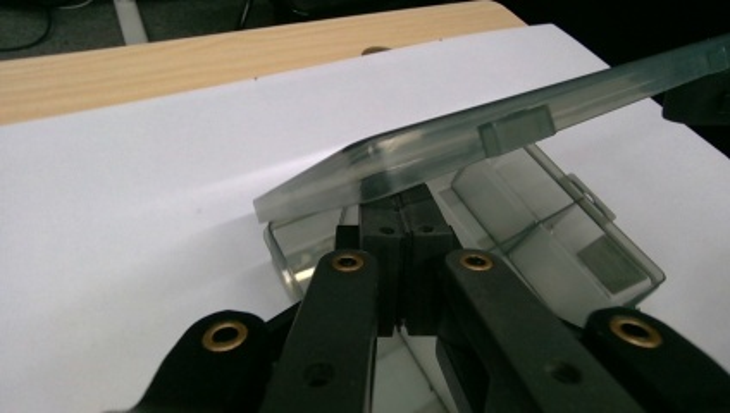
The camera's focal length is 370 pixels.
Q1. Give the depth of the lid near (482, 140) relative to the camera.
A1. approx. 87mm

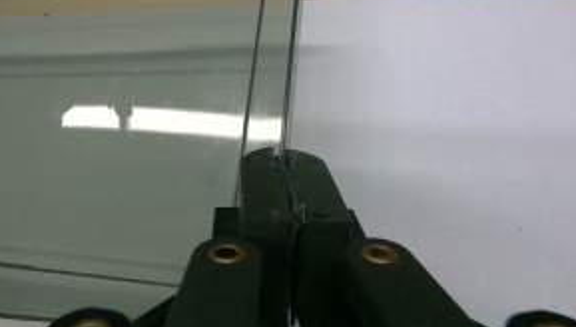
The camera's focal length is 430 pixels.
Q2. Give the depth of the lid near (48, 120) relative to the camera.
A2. approx. 175mm

